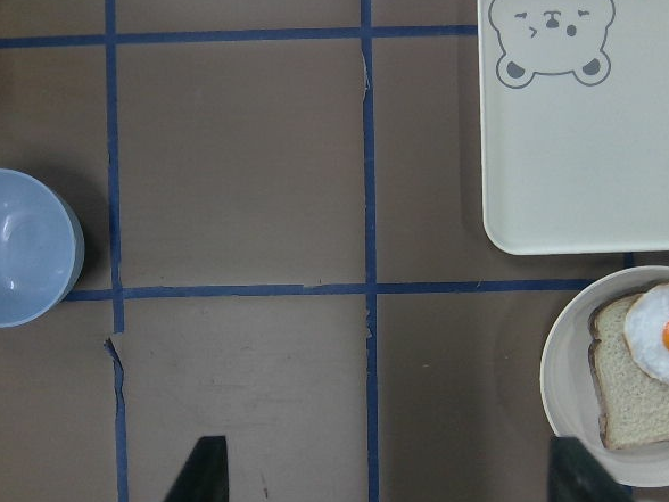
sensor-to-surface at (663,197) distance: 18.8 in
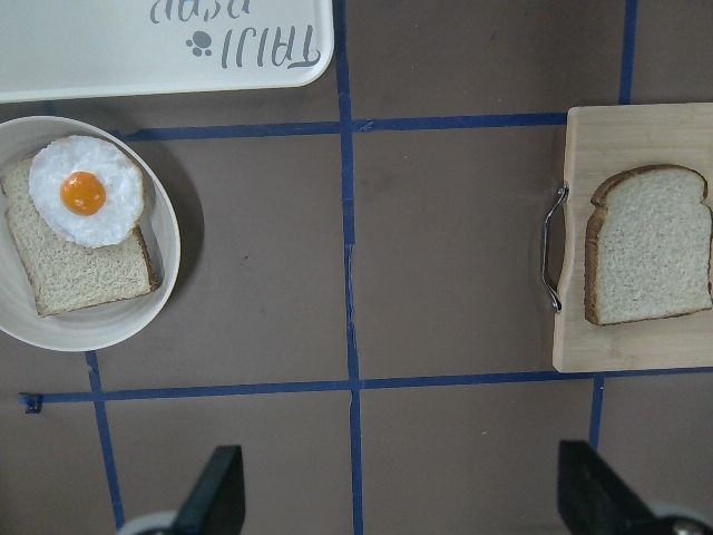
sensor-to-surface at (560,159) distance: 17.6 in
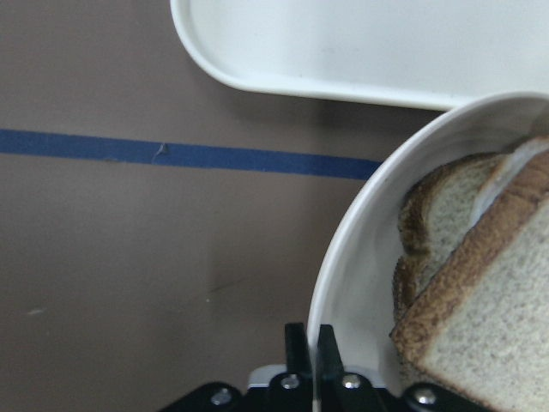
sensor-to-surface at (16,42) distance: 6.3 in
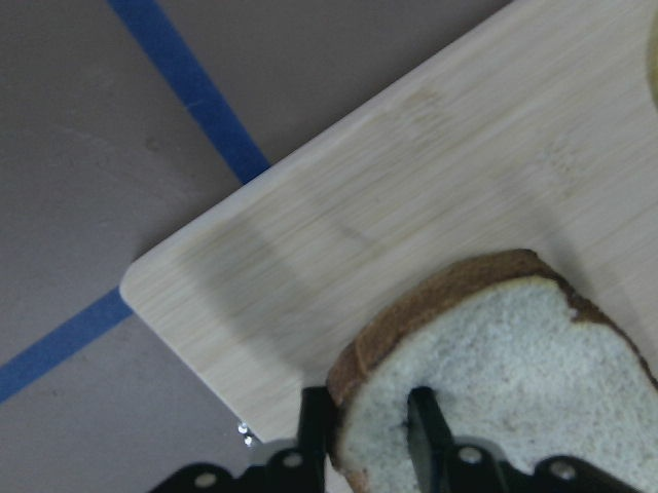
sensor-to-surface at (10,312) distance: 5.5 in
